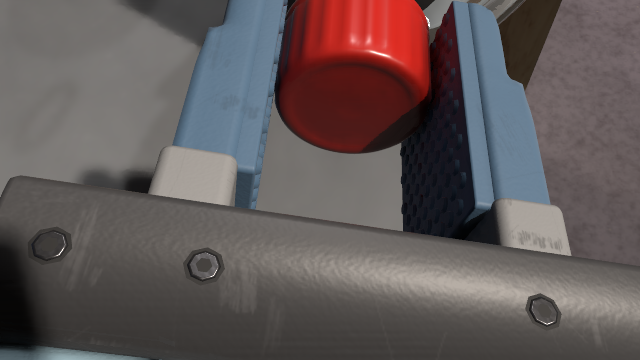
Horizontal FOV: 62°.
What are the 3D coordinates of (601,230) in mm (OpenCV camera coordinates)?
(612, 110, 1157)

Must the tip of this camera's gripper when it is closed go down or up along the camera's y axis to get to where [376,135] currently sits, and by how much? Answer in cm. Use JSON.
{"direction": "down", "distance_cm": 2.1}

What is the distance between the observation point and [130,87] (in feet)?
1.001

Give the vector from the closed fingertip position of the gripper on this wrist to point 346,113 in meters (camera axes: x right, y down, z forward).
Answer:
(-0.002, 0.017, -0.012)

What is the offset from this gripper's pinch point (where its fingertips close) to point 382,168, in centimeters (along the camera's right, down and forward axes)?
(2.3, 2.6, 13.8)

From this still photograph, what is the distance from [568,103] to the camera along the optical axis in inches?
51.50

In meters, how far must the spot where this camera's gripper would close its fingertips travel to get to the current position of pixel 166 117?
0.190

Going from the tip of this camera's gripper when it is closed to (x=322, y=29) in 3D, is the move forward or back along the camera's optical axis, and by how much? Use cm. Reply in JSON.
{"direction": "back", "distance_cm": 2.2}

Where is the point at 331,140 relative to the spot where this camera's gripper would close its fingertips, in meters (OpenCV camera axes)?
(-0.005, 0.022, -0.004)

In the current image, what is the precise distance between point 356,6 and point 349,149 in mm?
33

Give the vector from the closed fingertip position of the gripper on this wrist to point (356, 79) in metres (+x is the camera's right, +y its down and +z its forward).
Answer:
(0.000, 0.011, -0.021)

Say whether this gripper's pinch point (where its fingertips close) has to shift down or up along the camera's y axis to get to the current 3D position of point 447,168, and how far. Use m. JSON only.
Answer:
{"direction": "down", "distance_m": 0.029}

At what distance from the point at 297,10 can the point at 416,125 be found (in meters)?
0.036

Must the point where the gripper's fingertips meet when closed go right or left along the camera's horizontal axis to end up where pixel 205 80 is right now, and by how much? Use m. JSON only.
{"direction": "left", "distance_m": 0.027}

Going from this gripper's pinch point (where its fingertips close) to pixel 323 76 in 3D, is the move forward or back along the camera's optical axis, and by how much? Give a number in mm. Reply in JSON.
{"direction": "back", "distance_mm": 21}

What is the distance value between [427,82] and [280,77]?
1.19 inches

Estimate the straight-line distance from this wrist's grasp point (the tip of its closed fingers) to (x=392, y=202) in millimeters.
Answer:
139

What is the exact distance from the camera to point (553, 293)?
0.229ft

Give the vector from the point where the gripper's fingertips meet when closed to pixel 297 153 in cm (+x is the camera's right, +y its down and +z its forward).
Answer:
(-1.9, 1.8, 14.7)

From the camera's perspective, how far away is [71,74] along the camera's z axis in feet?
1.030
